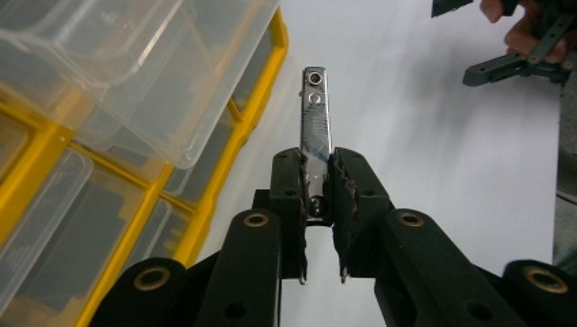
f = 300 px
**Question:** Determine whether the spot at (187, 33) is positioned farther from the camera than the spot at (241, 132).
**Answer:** no

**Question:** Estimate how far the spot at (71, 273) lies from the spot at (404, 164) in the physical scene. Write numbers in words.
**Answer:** thirty-two centimetres

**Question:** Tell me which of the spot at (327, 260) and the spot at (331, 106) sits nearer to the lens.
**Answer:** the spot at (327, 260)

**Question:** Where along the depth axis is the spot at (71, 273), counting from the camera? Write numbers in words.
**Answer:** nineteen centimetres

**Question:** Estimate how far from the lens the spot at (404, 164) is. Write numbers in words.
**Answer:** thirty-four centimetres

